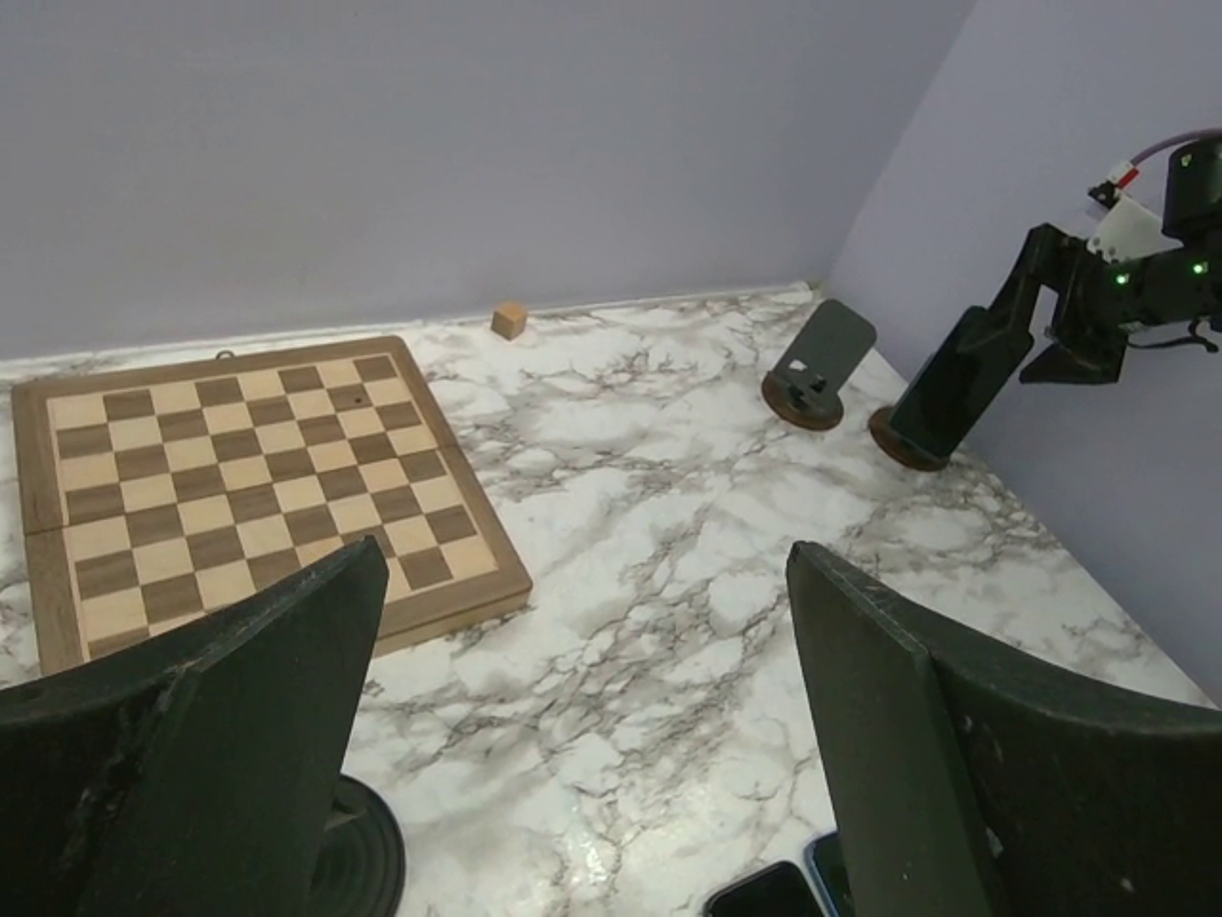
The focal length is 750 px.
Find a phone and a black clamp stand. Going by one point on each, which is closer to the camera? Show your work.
Phone: pixel (825, 854), depth ≈ 47.8 cm
Black clamp stand: pixel (833, 342), depth ≈ 74.4 cm
Depths: 47.8 < 74.4
Closer to the camera: phone
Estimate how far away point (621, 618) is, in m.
0.569
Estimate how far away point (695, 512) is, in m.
0.662
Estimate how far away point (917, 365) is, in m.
0.927
